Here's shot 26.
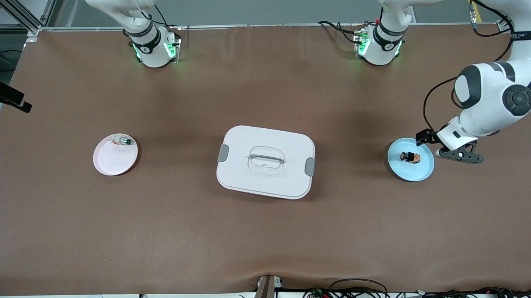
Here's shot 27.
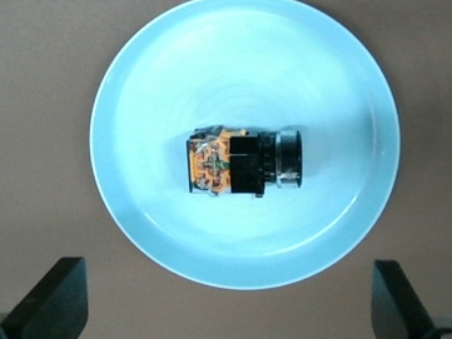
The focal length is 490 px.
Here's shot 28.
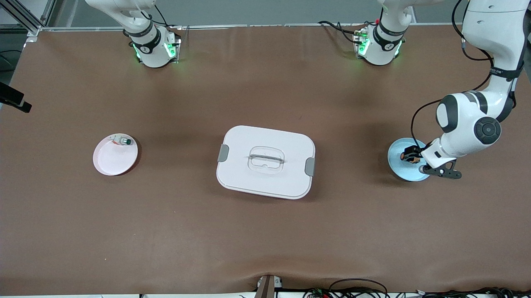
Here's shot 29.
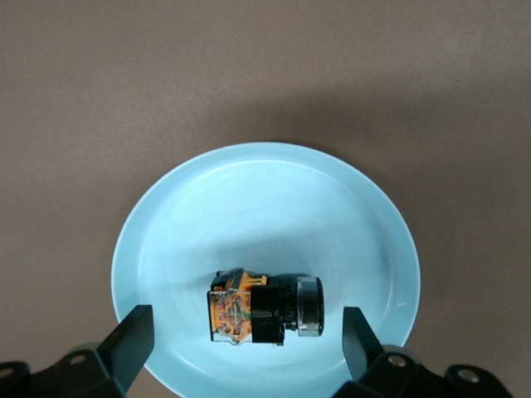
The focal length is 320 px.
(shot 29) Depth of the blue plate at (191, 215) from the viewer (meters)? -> 0.198 m
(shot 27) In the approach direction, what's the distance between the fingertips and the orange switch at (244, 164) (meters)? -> 0.115 m
